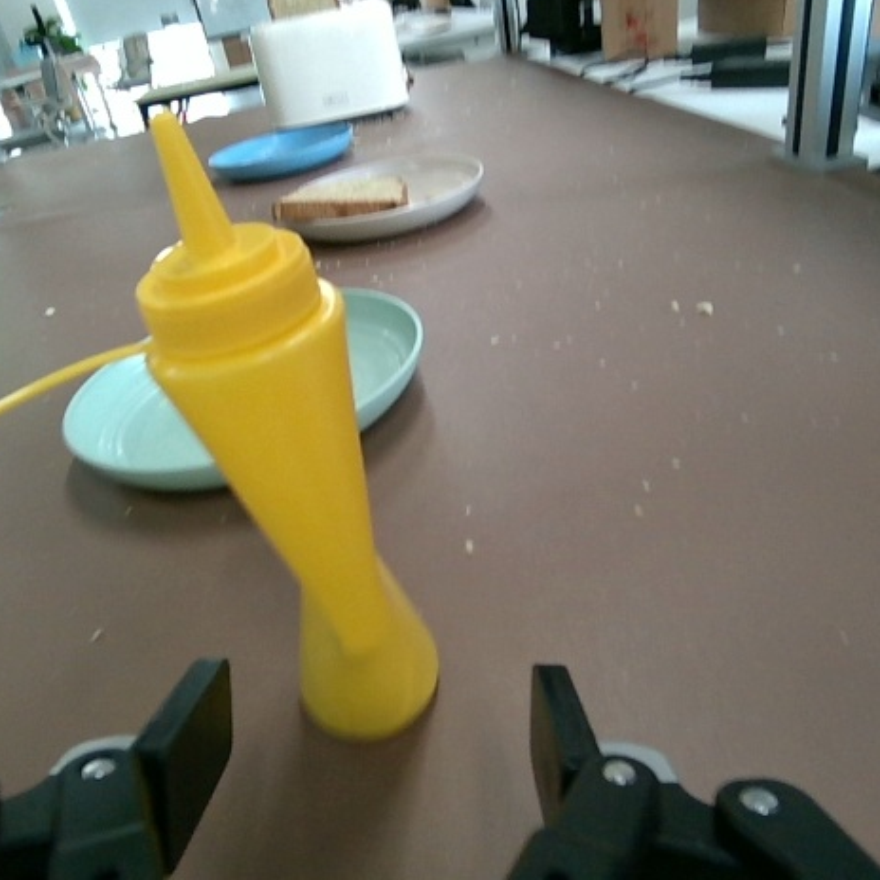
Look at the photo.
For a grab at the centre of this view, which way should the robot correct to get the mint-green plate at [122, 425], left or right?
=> Left
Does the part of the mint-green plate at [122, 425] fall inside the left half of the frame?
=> Yes
